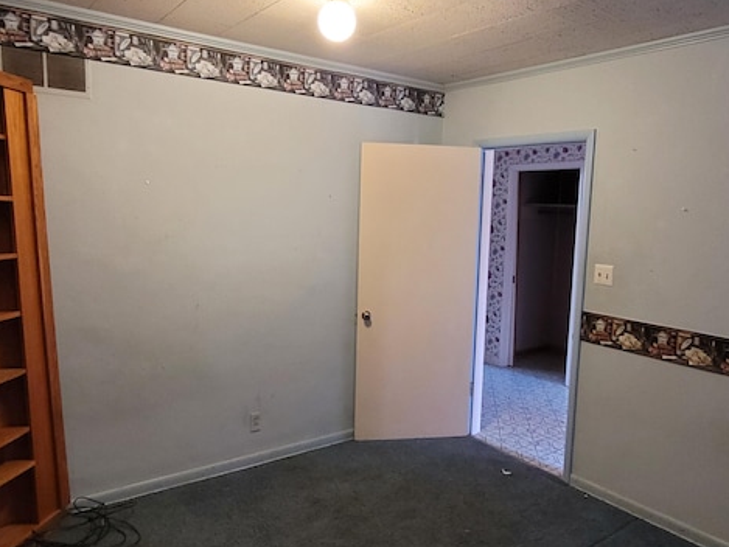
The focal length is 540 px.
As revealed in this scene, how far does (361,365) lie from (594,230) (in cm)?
169

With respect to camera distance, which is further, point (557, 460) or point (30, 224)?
point (557, 460)

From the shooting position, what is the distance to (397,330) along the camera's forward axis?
3572mm

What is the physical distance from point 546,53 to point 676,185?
98cm

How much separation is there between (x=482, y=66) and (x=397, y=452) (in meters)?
2.47

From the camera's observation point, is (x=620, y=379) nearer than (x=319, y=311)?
Yes

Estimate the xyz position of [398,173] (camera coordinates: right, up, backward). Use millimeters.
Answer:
(224, 644, -3476)

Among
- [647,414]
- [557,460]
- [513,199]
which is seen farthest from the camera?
[513,199]

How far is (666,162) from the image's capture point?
8.43 ft

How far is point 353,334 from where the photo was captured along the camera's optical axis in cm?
362

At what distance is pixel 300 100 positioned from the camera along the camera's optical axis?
323cm

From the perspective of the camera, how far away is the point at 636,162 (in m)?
2.69

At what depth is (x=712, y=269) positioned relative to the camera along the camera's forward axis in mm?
2410

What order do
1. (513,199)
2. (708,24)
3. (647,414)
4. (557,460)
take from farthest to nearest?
(513,199)
(557,460)
(647,414)
(708,24)

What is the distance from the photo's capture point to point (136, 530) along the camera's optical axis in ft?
8.57

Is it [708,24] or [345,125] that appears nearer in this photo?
[708,24]

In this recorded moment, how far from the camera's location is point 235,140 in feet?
9.91

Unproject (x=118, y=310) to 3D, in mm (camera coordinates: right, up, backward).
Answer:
(-1230, -186, -2766)

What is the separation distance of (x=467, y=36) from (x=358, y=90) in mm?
972

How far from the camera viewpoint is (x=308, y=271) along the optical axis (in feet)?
11.1

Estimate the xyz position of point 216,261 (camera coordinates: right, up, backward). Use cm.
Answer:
(-82, 6, -304)

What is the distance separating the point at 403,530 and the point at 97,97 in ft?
8.38

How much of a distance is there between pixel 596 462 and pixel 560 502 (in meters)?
0.31
